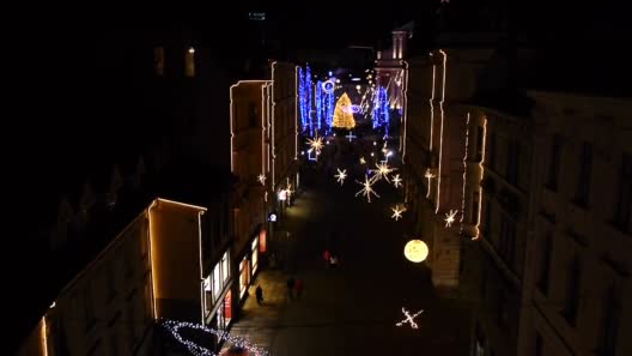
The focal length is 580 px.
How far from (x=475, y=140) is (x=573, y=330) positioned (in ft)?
35.3

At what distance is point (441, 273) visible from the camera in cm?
2996

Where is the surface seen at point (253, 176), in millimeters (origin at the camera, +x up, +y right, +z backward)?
(69, -3560, -32914)

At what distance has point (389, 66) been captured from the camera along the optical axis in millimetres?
79974

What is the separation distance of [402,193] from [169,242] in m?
32.6

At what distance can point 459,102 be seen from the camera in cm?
2684

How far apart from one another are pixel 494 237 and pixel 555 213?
624 centimetres

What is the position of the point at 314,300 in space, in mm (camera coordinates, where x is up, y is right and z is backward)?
(-5967, -90, -28478)

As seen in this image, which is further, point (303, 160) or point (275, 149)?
point (303, 160)

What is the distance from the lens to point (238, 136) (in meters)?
29.8

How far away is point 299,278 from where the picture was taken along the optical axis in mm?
31652

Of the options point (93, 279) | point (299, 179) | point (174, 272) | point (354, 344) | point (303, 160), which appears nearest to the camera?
point (93, 279)

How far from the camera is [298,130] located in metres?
54.1

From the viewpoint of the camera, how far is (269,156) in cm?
3667

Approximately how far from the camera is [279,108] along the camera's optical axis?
41.0 m

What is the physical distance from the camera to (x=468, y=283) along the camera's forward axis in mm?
29324

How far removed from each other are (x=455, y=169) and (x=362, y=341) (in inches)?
374

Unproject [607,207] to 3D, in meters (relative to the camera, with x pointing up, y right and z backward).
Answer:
(-0.57, 5.57, -11.23)

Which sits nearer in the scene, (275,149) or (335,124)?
(275,149)

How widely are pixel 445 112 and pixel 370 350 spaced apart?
11672mm

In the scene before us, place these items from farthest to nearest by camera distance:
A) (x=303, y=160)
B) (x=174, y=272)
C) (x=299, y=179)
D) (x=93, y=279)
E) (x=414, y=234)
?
(x=303, y=160), (x=299, y=179), (x=414, y=234), (x=174, y=272), (x=93, y=279)

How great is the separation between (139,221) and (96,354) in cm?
479

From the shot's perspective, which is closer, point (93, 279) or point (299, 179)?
point (93, 279)
